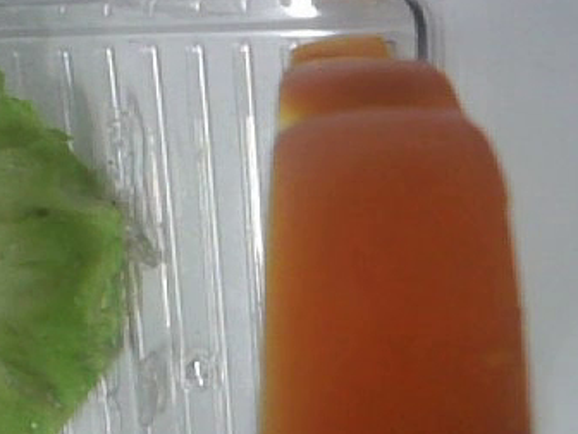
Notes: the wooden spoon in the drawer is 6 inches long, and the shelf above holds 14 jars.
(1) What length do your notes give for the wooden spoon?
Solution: 6 inches
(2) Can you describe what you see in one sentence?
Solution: A leafy green piece that looks like lettuce lies at the left on a clear, ribbed plastic surface, with a smooth orange-brown, stepped object rising up the right side.
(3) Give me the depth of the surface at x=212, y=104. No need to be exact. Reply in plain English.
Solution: In camera coordinates, the surface at x=212, y=104 has a depth of 0.19 meters.
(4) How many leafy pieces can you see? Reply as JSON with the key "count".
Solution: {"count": 1}
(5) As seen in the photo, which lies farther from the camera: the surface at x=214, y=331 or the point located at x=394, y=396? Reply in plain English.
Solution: Of the surface at x=214, y=331 and the point located at x=394, y=396, the one farther from the camera is the surface at x=214, y=331.
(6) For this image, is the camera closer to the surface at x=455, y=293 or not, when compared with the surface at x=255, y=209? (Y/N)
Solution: Y
